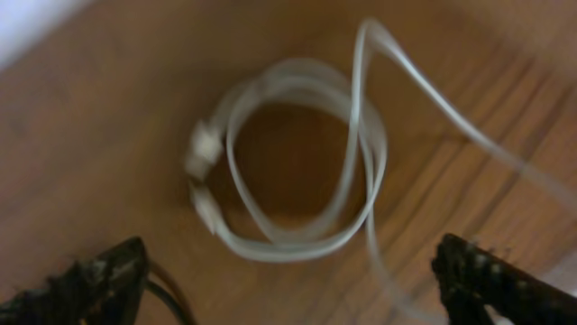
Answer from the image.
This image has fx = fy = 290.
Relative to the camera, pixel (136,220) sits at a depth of 7 inches.
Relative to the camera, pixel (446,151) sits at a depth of 7 inches.
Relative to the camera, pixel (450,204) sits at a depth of 7 inches.
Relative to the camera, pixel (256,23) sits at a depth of 8 inches.
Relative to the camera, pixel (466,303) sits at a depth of 3 inches.
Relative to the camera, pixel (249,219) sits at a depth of 7 inches.
